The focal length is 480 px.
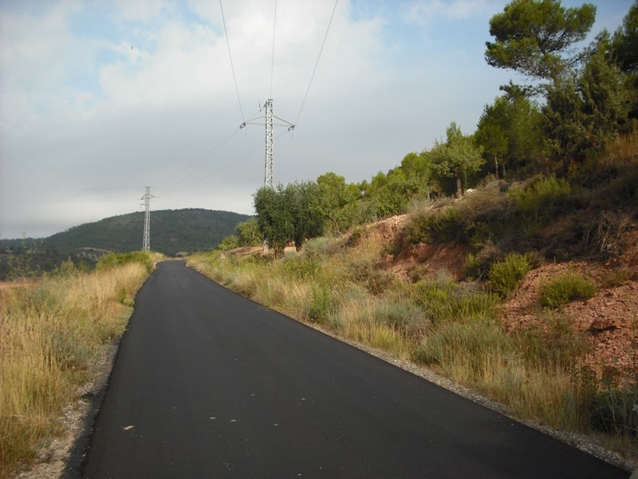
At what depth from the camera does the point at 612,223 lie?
11.3 metres

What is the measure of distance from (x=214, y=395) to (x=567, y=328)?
6.33 m

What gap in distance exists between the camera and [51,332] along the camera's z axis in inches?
350

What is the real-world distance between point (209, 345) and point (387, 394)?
16.7 ft

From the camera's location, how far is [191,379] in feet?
25.3

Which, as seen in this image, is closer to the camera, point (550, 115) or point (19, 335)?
point (19, 335)

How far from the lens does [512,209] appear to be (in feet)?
49.9

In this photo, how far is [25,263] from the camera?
11.3 m

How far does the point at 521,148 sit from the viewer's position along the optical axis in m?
32.9

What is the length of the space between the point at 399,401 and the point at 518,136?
3084 cm

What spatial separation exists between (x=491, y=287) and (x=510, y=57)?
23407mm

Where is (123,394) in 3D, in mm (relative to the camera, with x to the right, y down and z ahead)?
(-2875, 2277, 7113)

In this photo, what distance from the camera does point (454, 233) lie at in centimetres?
1731

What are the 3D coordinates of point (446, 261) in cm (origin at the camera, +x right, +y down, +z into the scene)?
(438, 75, 1659)

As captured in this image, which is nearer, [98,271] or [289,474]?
[289,474]

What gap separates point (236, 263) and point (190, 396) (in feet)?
102

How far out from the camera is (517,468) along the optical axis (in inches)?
174

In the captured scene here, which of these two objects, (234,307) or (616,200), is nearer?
(616,200)

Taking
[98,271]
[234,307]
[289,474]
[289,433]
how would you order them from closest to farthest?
[289,474] → [289,433] → [234,307] → [98,271]

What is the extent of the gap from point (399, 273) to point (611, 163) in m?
7.58

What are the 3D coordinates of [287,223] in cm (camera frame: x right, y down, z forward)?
(-222, -115, 3422)

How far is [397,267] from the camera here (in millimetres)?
18812

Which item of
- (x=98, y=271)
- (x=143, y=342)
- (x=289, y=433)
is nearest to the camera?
(x=289, y=433)
